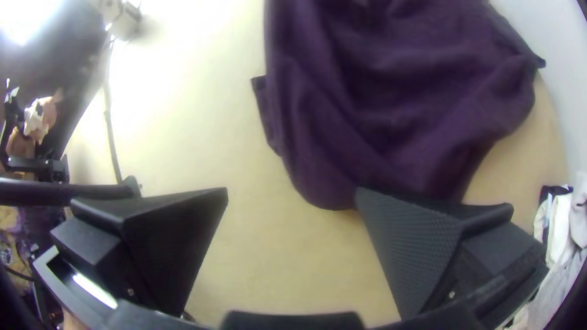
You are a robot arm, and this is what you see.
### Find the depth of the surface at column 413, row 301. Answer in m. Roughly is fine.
I'd say 0.05 meters.

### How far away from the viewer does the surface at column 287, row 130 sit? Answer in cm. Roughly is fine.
18 centimeters or so.

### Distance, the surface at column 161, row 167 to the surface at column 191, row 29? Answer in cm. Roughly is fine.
Just about 21 centimeters.

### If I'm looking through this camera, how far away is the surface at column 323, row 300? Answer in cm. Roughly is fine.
18 centimeters from the camera.

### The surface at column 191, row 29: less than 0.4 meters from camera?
yes

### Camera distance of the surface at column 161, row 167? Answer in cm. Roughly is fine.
I'd estimate 24 centimeters.

